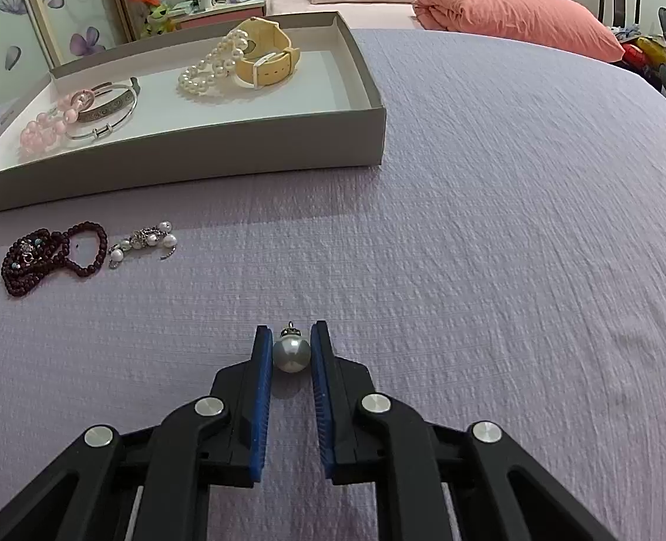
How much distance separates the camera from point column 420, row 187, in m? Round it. 0.18
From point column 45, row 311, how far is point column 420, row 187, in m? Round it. 0.20
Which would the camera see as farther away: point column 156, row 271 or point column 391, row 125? point column 391, row 125
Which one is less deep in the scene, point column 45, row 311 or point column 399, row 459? point column 399, row 459
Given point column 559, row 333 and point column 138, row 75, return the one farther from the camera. point column 138, row 75
